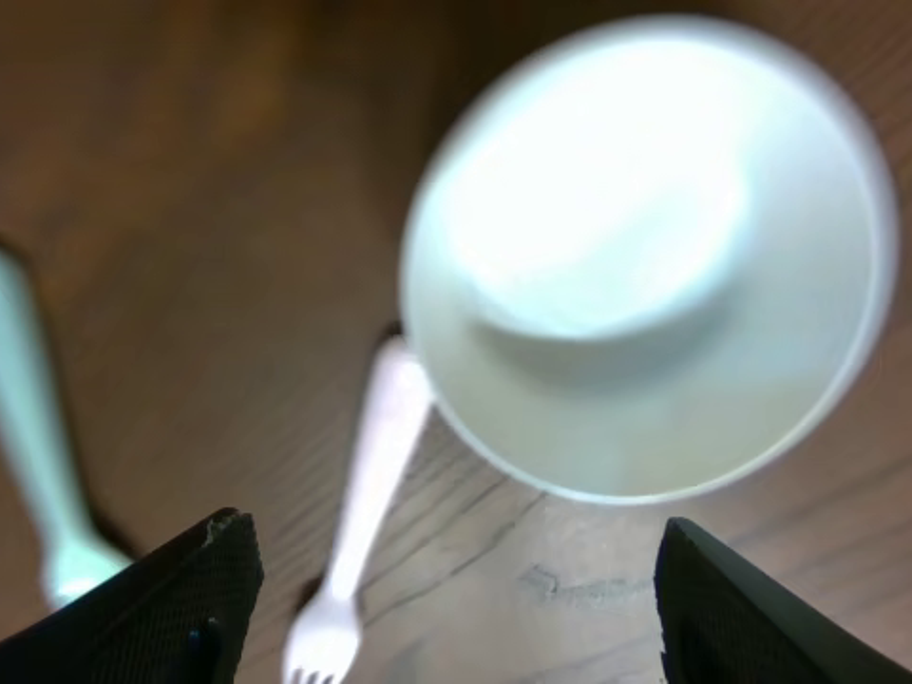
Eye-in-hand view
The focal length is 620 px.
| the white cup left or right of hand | right |
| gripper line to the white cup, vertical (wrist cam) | up by 1.7 cm |
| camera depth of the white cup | 19.5 cm |
